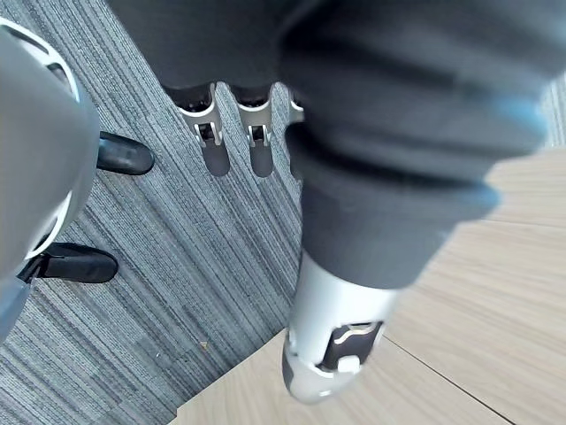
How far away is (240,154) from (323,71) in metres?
0.601

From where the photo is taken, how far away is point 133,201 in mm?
545

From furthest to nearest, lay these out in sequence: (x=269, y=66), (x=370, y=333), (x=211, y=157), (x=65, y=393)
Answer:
(x=65, y=393)
(x=211, y=157)
(x=370, y=333)
(x=269, y=66)

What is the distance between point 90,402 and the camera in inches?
21.90

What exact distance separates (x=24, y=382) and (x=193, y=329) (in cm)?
31.5

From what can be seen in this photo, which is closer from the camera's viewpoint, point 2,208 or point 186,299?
point 2,208

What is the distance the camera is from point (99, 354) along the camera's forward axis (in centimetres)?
55.3

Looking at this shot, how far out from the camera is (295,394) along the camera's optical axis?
113 millimetres

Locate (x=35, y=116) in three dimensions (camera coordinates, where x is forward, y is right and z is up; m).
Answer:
(0.153, -0.147, 0.059)

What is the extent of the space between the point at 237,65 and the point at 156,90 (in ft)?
1.903

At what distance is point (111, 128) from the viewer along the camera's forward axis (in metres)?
0.515

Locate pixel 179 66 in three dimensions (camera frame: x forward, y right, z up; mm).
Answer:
(67, -28, 38)

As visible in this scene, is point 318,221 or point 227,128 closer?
point 318,221

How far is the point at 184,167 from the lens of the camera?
576 millimetres

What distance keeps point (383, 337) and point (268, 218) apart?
1.188 ft

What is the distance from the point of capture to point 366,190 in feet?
0.178

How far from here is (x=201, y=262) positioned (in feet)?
2.022

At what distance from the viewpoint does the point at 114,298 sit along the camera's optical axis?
0.554 metres

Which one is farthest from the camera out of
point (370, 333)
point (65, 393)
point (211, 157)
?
point (65, 393)

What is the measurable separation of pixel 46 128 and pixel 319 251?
194 mm

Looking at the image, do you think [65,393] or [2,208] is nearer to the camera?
[2,208]

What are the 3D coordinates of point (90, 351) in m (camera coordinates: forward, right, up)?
(0.547, -0.408, -0.269)

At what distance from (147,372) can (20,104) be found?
63.0 centimetres
